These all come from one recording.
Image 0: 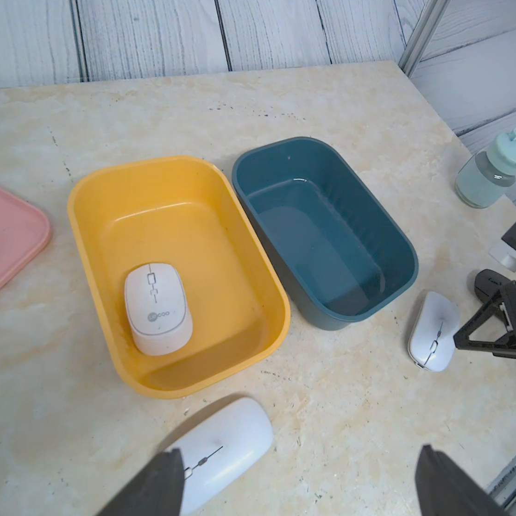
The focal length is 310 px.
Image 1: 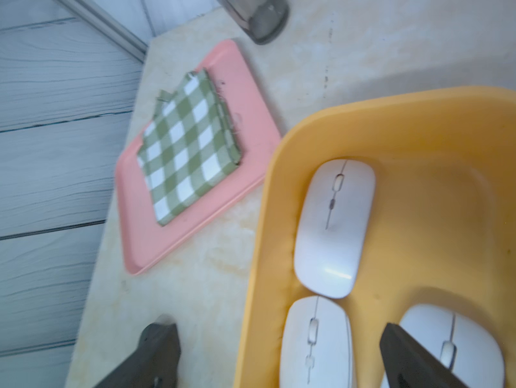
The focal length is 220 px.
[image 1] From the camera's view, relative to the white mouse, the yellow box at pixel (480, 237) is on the right.
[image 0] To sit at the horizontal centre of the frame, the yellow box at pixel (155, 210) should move right.
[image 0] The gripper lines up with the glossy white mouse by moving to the left.
